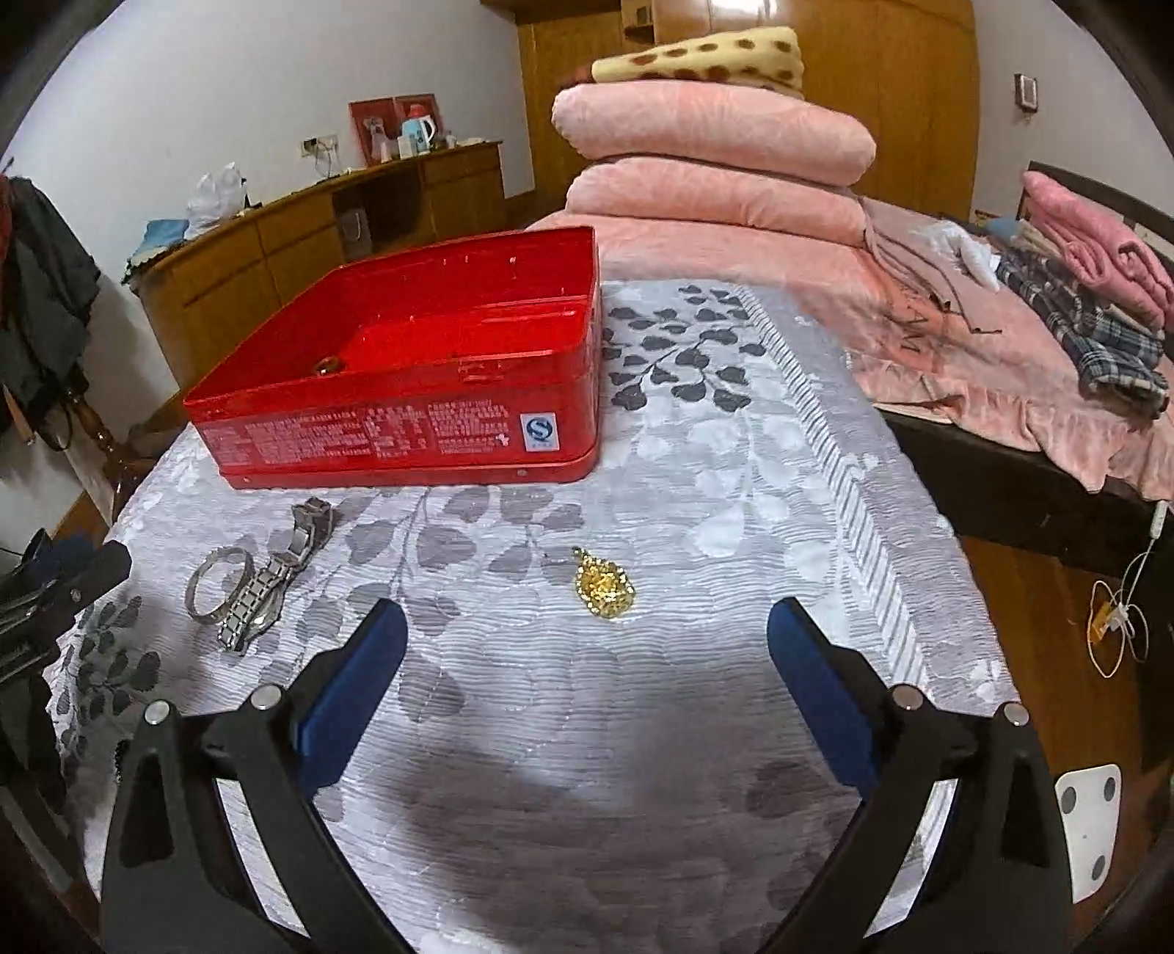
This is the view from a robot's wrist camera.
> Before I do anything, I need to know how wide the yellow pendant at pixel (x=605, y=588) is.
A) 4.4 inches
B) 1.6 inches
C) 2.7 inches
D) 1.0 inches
D
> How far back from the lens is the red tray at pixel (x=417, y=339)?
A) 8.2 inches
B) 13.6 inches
B
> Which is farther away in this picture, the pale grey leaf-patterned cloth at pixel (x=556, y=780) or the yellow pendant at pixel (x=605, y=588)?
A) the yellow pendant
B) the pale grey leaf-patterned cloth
A
